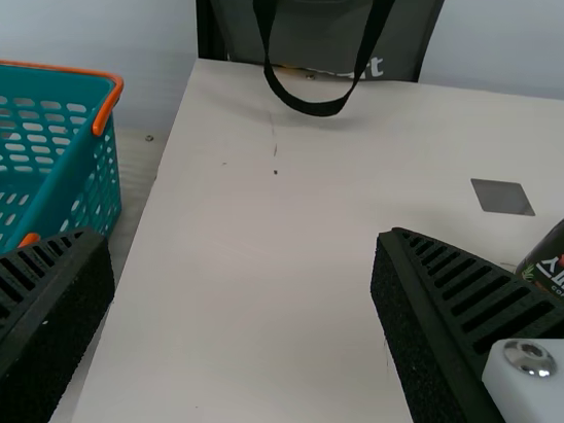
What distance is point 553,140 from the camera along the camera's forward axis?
54.6 centimetres

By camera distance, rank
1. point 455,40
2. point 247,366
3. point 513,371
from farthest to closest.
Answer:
point 455,40, point 247,366, point 513,371

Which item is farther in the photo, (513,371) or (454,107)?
(454,107)

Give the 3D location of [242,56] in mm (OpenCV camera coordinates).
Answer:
(-58, -226, 577)

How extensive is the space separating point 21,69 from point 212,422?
1.467 feet

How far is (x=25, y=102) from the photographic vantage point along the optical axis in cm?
48.8

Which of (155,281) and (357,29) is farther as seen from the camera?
(357,29)

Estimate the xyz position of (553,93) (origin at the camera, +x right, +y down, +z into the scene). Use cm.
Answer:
(55.4, -24.2, 82.4)

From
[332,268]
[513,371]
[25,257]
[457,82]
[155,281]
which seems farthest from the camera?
[457,82]

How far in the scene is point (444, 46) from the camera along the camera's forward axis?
0.76m

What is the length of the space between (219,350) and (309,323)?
0.252 feet

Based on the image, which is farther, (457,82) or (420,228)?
(457,82)

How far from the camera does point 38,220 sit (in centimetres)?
30.7

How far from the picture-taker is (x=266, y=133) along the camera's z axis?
0.49 meters

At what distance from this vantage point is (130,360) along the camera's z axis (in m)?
0.30

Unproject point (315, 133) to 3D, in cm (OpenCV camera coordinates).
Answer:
(4.1, -9.8, 50.2)

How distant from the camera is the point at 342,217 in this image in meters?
0.42

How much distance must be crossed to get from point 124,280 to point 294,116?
0.30 metres

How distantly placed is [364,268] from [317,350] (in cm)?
9.4

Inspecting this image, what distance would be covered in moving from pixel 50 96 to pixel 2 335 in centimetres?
49.8

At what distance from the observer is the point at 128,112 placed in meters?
0.86

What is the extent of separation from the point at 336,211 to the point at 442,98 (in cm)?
29.1

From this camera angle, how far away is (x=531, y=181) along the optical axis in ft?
1.59
